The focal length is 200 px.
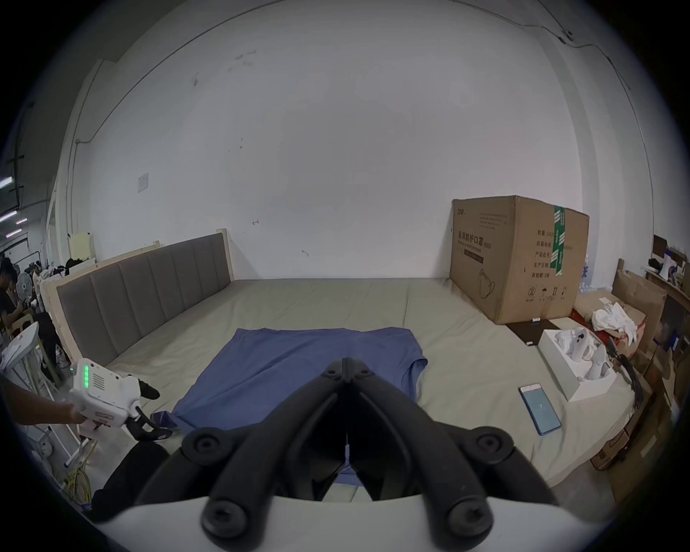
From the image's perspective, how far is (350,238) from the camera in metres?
1.20

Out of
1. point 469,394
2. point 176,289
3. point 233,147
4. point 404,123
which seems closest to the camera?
point 469,394

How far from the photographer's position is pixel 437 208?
1.09 m

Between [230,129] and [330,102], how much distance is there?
2.351ft

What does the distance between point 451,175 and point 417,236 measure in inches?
17.18

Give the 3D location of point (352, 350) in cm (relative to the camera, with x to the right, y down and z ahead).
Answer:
(2.3, 21.9, 57.3)

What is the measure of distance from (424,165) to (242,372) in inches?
50.97

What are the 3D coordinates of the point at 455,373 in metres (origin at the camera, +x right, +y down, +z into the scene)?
(0.295, 0.258, 0.451)

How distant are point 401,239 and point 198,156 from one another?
1.60 meters

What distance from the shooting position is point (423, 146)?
0.98 meters

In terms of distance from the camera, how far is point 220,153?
1.10 metres

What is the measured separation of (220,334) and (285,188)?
35.73 inches

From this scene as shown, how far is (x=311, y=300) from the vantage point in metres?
0.96

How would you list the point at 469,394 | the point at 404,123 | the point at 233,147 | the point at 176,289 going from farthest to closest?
the point at 233,147, the point at 404,123, the point at 176,289, the point at 469,394

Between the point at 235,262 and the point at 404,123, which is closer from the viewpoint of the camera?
the point at 404,123

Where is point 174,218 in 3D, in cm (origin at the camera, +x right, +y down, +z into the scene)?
(-143.3, -48.5, 127.6)

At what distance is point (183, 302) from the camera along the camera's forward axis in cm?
86.1

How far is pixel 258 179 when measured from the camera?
1143 mm

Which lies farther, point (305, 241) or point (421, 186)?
point (305, 241)

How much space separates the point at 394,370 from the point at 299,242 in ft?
3.21

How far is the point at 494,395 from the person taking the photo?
351mm

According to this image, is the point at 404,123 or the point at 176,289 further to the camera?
the point at 404,123

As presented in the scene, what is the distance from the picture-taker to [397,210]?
1121mm
